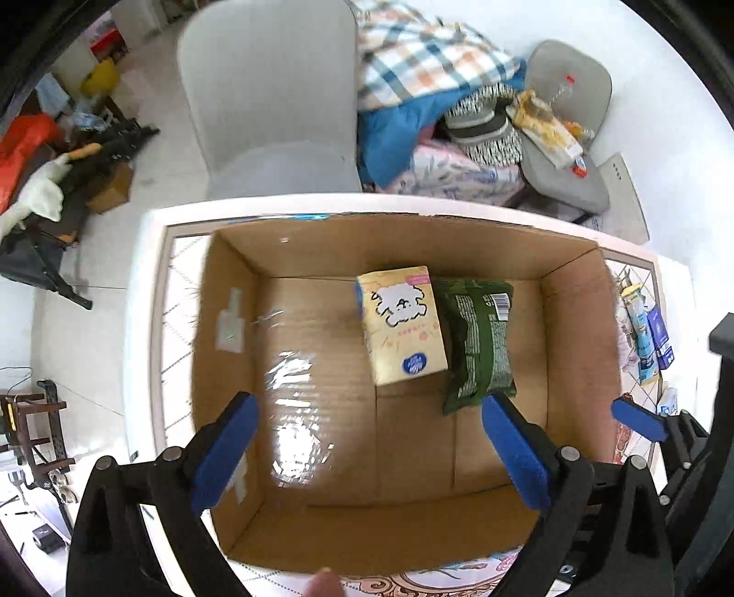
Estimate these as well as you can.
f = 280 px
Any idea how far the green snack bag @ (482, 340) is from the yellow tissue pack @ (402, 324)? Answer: ~2.8 inches.
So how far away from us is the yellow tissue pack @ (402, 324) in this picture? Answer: ~9.0 inches.
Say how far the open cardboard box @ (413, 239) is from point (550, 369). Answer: ~8.7 inches.
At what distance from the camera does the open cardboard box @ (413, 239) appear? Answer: ~8.1 inches.
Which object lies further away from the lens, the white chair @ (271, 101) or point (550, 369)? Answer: The white chair @ (271, 101).
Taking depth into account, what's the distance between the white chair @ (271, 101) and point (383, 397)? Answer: ~24.9 inches.
